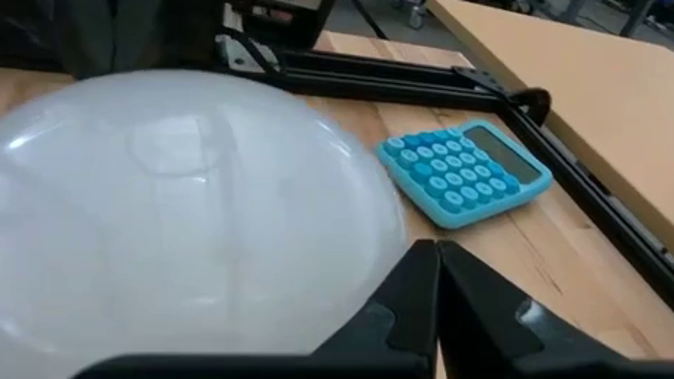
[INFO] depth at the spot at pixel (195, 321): 10.0 cm
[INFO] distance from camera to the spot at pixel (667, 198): 47.9 cm
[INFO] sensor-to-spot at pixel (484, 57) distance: 71.5 cm
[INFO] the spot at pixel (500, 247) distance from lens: 37.2 cm
